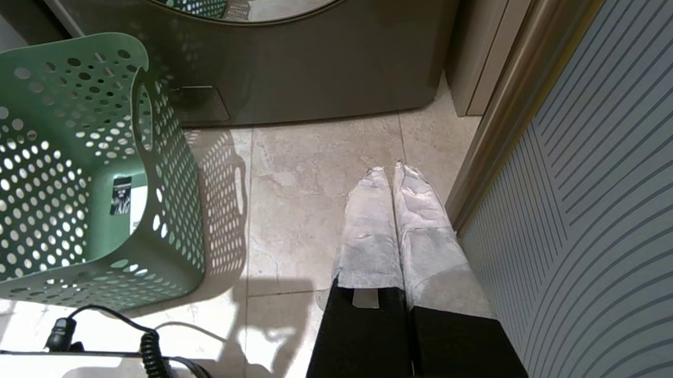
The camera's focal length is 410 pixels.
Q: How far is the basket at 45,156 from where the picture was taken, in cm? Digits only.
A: 75.3
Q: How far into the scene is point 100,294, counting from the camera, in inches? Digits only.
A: 24.3
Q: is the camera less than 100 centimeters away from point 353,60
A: Yes
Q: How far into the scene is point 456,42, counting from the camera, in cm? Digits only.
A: 84.8
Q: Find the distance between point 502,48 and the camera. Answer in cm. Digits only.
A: 74.0
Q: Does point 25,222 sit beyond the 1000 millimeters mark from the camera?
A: No
